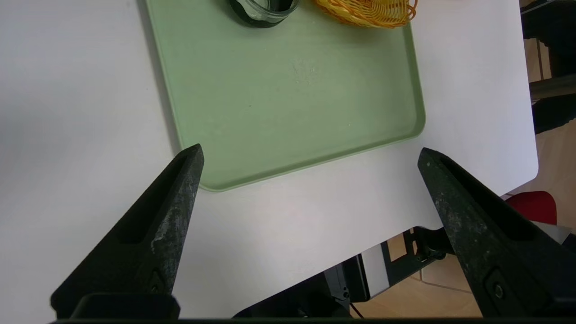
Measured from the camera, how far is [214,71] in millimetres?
319

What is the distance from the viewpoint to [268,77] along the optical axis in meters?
0.350

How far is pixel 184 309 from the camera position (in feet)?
0.993

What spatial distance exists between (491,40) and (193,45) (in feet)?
2.003

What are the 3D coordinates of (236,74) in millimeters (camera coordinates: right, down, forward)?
(-58, -102, 331)

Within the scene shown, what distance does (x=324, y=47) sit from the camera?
15.35 inches

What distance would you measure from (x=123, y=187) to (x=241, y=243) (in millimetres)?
138

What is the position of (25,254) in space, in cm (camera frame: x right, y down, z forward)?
(-22.2, 7.7, 24.3)

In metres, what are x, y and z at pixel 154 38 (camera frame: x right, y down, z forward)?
(-0.135, -0.127, 0.292)

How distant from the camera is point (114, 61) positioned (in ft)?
0.904

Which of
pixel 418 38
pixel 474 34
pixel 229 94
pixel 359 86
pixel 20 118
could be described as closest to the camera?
pixel 20 118

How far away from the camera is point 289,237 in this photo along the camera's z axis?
36.3 centimetres

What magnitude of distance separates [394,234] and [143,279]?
0.439m

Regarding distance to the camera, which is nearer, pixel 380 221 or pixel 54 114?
pixel 54 114

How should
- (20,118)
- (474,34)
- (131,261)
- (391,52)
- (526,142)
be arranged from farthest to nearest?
1. (526,142)
2. (474,34)
3. (391,52)
4. (20,118)
5. (131,261)

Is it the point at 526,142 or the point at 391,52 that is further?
the point at 526,142

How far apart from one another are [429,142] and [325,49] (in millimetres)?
245

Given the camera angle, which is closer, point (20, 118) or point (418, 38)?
point (20, 118)

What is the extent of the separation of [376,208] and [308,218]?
0.121 metres

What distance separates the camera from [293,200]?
1.198ft

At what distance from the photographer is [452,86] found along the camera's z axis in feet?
1.728

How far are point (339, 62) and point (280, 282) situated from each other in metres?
0.302

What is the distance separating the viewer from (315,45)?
383 mm
